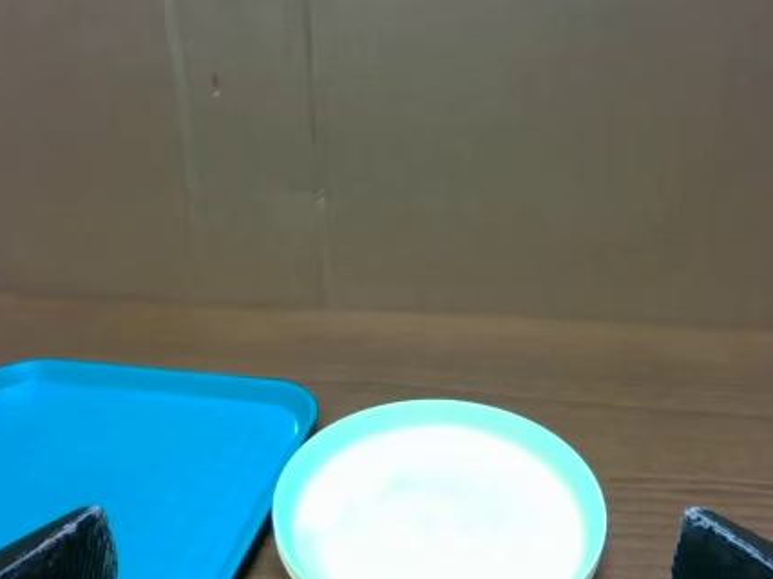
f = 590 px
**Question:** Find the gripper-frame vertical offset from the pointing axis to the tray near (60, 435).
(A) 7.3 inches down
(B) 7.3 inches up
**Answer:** (A) 7.3 inches down

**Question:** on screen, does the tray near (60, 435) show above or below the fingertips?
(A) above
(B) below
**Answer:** (A) above

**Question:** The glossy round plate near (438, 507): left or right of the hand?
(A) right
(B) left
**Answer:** (A) right

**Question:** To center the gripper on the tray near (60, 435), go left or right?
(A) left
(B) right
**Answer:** (A) left

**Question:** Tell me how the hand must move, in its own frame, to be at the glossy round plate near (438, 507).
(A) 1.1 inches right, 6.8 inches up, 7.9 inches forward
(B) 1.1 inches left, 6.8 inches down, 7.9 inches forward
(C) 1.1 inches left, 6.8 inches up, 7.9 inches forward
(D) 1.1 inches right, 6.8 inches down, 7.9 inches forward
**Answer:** (D) 1.1 inches right, 6.8 inches down, 7.9 inches forward

